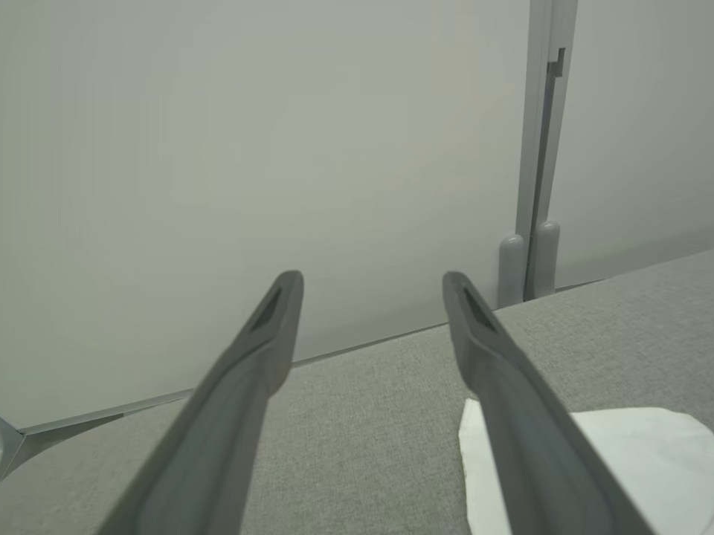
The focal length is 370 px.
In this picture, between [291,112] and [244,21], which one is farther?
[291,112]

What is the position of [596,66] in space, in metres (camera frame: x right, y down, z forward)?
(0.303, -0.255, 0.424)

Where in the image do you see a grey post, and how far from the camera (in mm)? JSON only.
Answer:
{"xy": [540, 149], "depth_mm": 475}

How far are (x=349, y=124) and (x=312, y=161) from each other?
0.07 meters

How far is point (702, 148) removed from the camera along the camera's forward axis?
1.653 feet

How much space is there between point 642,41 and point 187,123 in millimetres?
562

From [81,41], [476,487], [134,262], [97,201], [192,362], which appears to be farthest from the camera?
[192,362]

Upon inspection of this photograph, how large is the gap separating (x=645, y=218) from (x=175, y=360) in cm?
83.7

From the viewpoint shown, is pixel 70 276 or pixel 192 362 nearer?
pixel 70 276

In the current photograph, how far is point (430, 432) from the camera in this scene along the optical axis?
0.23m

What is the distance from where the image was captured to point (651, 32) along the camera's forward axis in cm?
40.3

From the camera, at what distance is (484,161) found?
18.69 inches

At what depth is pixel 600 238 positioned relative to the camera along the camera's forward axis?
59.1 centimetres

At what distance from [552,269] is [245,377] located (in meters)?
0.64

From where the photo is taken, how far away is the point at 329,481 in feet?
0.73

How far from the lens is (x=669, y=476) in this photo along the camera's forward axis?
0.562 feet

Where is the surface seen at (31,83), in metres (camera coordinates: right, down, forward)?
(-0.340, -0.192, 0.381)

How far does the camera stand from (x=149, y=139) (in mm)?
425
